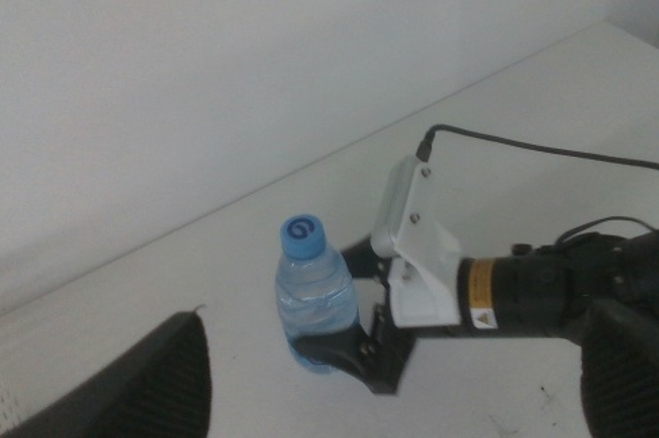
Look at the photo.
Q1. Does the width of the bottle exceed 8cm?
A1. No.

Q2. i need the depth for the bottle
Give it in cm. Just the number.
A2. 44.6

